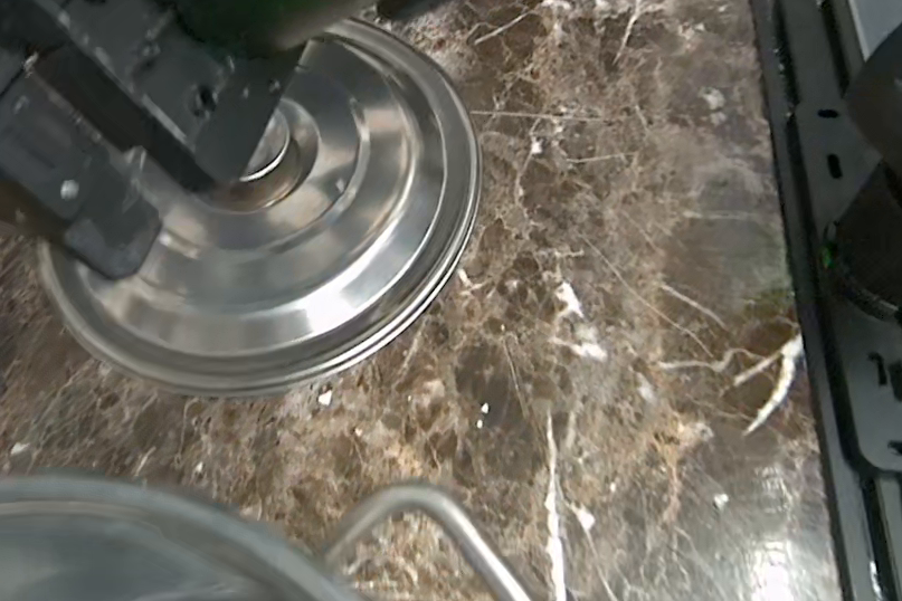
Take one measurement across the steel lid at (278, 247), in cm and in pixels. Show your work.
Actual size ≈ 24.3 cm
Edges: (122, 368), (462, 106)
Size in pixels = √((462 − 122)² + (368 − 106)²) = 429 px
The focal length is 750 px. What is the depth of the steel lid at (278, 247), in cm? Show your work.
Depth = focal length × actual size / size in pixels = 750 × 24.3 / 429 = 42.5 cm
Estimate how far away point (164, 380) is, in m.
0.390
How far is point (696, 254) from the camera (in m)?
0.396
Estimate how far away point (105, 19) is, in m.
0.155
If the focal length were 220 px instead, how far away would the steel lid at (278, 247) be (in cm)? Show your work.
Depth = focal length × actual size / size in pixels = 220 × 24.3 / 429 = 12.5 cm
